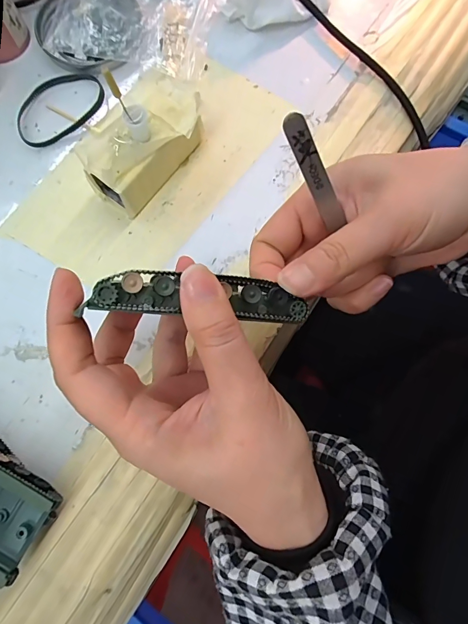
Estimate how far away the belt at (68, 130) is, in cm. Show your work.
Opposite edges: (18, 132), (100, 82)
True span ~ 7.1 cm
Span in the image = sqrt((100 - 18)**2 + (132 - 82)**2) = 96 px
Focal length ~ 360 px
Distance = focal length * true span / span in the image = 360 * 7.1 / 96 = 26.6 cm
